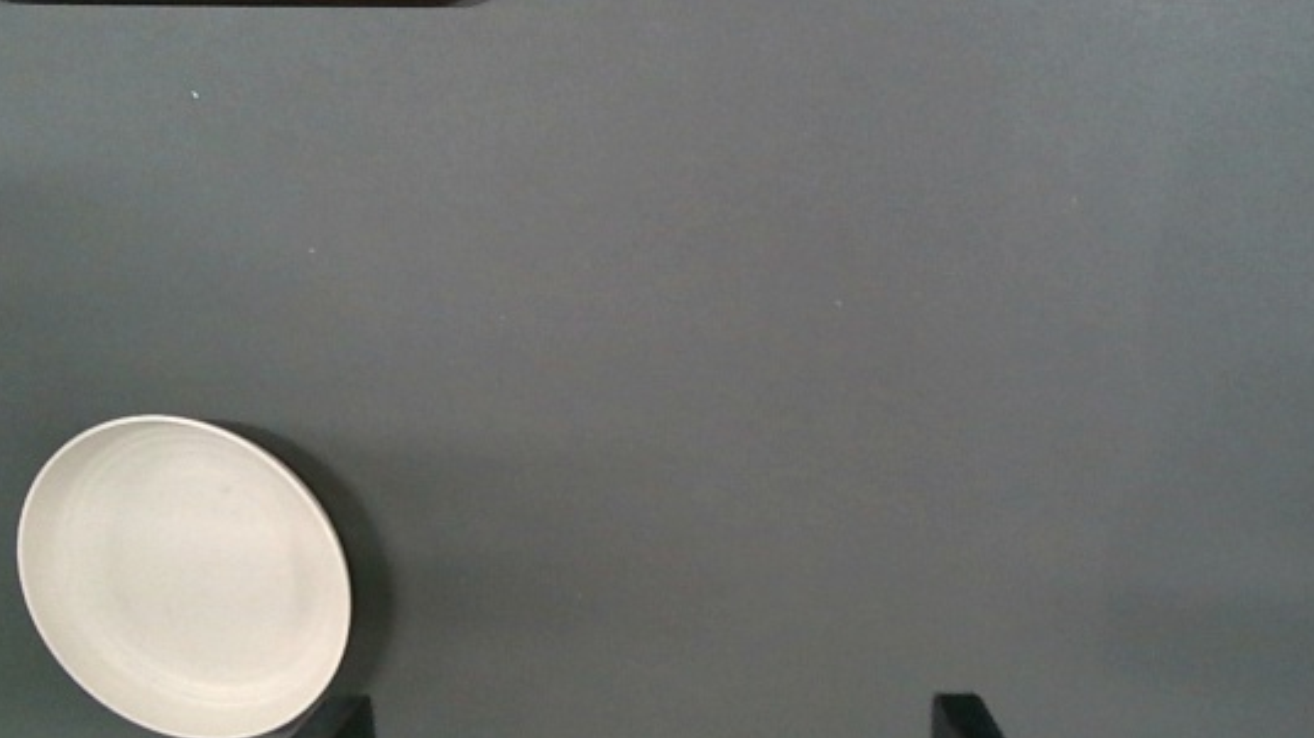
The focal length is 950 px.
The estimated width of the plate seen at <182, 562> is 193 mm.
